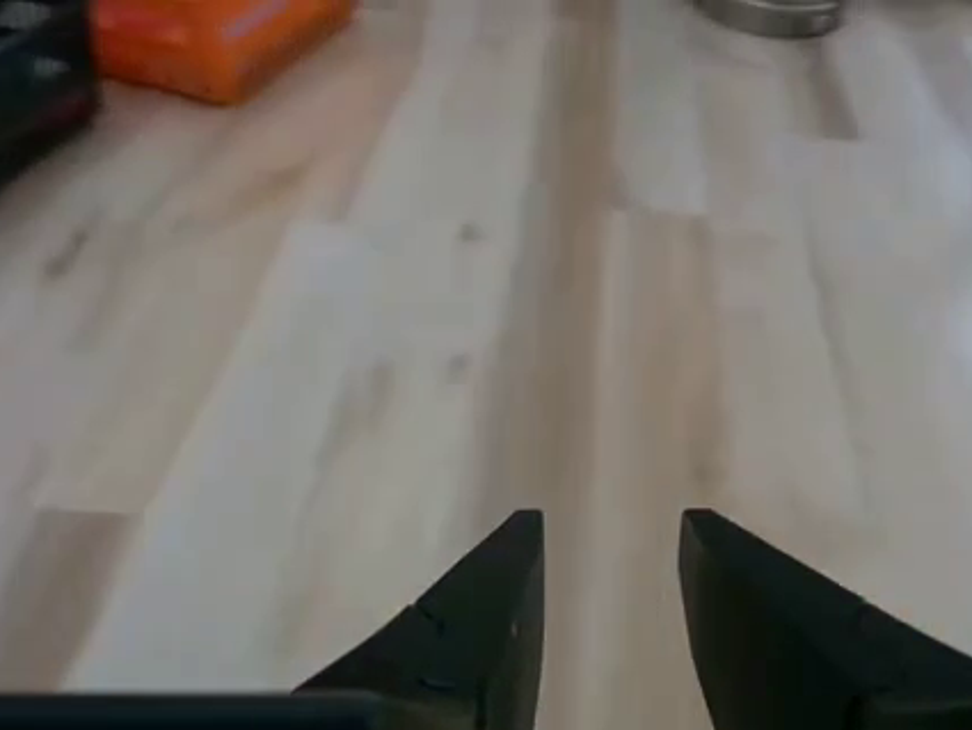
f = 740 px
<question>As viewed from the wrist camera, by how much is the orange bin at x=204, y=49 above or below the gripper's line?</question>
<answer>Up by 10.0 cm</answer>
<question>Tell me whether the jaws would still fall short of the orange bin at x=204, y=49 once pushed 60 cm along their axis.</question>
<answer>No</answer>
<question>If you want to line up with the orange bin at x=204, y=49, is it a left or a right move?</question>
<answer>Left</answer>
